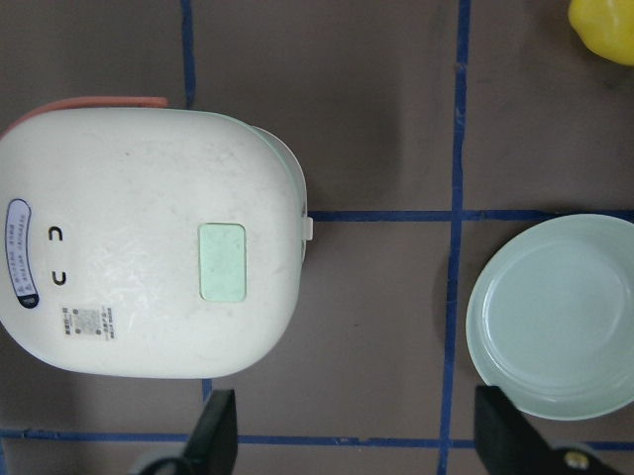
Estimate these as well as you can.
Side to side, the width of the pale green button is about 2.5 cm.
Tip to tip, the pale green button measures about 4.4 cm.
